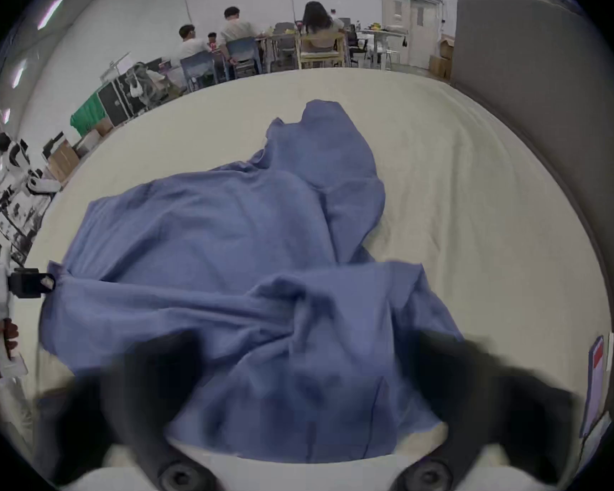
[INFO] more remote of the spot at pixel (329, 78) and the spot at pixel (313, 200): spot at pixel (329, 78)
[INFO] more remote of the spot at pixel (261, 155) and the spot at pixel (204, 279): spot at pixel (261, 155)
[INFO] more remote of the spot at pixel (374, 144) and the spot at pixel (217, 267): spot at pixel (374, 144)
[INFO] measured distance the spot at pixel (204, 279) to the spot at pixel (374, 144) (millimetres): 293
[INFO] range to the spot at pixel (237, 290) (millimetres): 200
